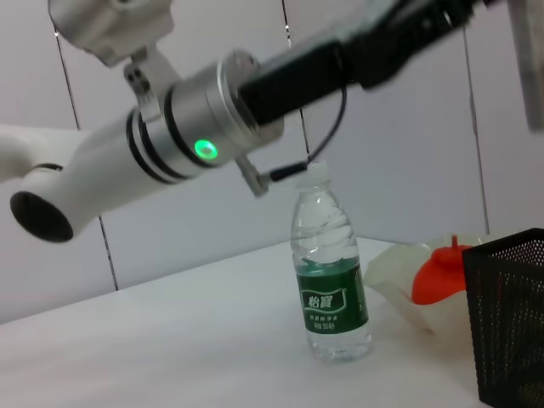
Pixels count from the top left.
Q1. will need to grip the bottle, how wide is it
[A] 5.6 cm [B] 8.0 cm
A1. A

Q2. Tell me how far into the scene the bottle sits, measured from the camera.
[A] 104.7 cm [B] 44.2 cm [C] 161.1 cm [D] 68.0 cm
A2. B

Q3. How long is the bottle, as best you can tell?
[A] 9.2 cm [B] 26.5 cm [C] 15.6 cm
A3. C

